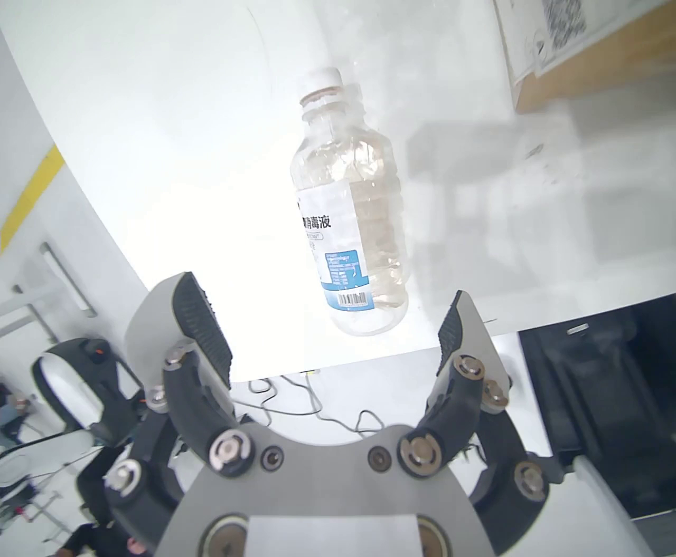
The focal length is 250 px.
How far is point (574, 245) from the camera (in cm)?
18.5
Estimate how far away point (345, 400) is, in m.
1.153
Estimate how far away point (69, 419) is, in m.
1.292
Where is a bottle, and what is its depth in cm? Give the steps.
Position in the image: (351, 211)
Opposite edges: (319, 70), (382, 332)
Size in the image = sqrt((382 - 319)**2 + (332 - 70)**2) = 269 px
Physical size ~ 17.8 cm
Depth = focal length * physical size / size in the image = 250 * 17.8 / 269 = 16.5 cm
